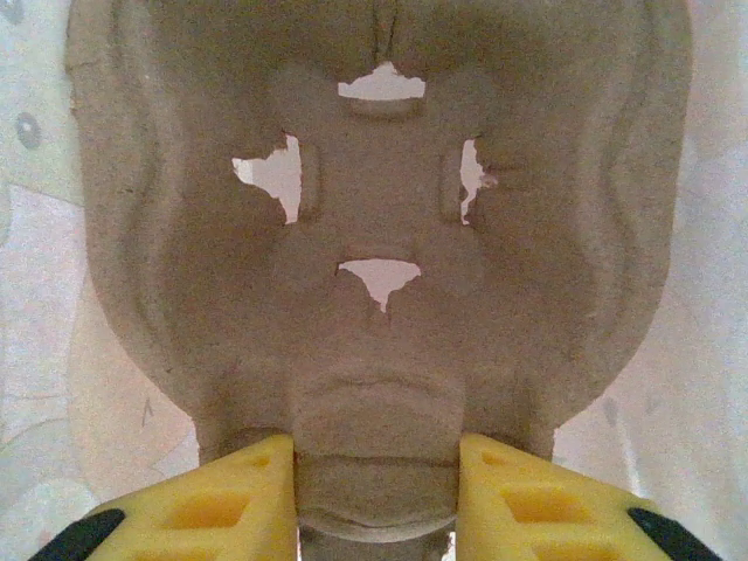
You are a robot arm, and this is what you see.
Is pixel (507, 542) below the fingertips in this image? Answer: yes
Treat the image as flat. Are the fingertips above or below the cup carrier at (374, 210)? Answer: below
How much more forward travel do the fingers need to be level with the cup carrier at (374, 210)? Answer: ~1.1 inches
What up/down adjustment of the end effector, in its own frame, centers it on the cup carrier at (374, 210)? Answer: 1.7 inches up
